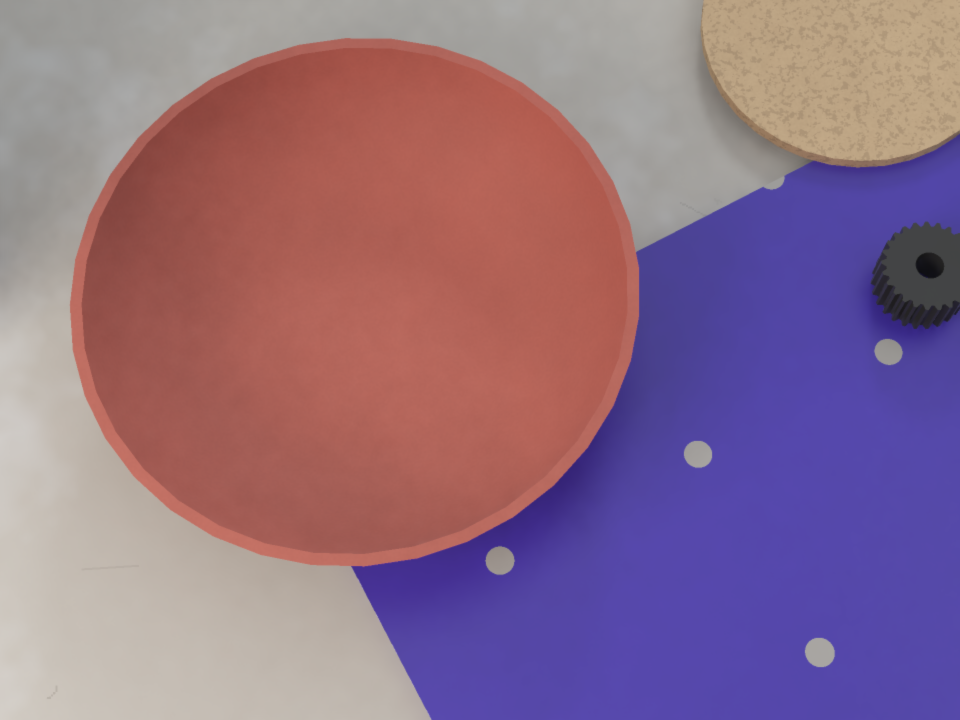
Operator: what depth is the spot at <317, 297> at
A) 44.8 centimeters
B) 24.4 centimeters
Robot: A) 44.8 centimeters
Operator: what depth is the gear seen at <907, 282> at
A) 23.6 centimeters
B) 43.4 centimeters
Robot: B) 43.4 centimeters
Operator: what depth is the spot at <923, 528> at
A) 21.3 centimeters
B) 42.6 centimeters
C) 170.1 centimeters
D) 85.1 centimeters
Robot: B) 42.6 centimeters
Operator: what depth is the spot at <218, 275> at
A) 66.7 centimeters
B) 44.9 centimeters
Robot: B) 44.9 centimeters
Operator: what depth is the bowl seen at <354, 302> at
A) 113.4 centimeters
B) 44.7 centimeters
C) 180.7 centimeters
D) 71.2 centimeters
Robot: B) 44.7 centimeters
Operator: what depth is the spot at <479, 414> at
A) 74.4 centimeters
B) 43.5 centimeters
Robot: B) 43.5 centimeters
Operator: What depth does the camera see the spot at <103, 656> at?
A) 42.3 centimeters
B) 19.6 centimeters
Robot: A) 42.3 centimeters
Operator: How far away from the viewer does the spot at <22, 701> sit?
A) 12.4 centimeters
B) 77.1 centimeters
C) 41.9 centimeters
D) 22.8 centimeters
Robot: C) 41.9 centimeters
